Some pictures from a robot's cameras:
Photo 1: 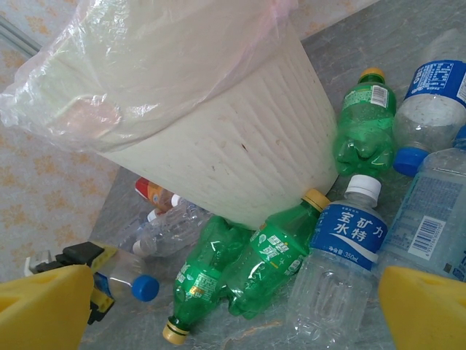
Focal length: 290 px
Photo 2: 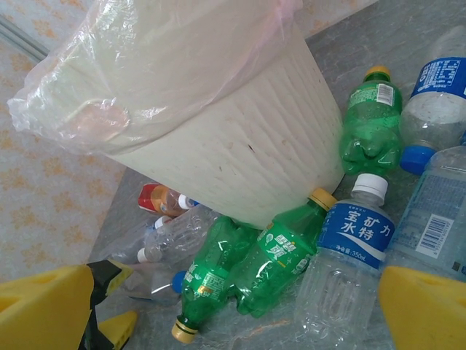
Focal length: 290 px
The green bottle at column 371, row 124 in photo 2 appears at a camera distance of 304 mm.
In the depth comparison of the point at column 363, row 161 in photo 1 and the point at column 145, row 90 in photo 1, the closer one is the point at column 145, row 90 in photo 1.
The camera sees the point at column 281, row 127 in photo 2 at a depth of 259 mm.
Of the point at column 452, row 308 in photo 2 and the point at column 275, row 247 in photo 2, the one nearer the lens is the point at column 452, row 308 in photo 2.
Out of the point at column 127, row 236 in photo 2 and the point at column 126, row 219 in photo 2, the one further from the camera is the point at column 126, row 219 in photo 2.
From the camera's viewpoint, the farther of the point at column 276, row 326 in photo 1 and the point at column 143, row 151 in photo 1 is the point at column 276, row 326 in photo 1.
